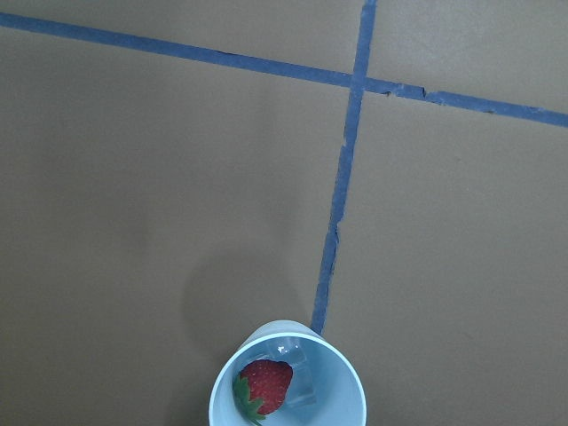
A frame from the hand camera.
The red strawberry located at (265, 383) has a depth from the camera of 10.1 in.
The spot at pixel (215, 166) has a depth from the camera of 11.4 in.
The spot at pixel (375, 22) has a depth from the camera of 11.7 in.
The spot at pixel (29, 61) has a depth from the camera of 11.4 in.
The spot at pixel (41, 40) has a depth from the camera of 11.4 in.
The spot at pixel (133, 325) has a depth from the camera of 11.1 in.
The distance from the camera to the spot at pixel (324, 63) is 11.6 in.
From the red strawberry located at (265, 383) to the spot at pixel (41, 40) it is 11.0 in.
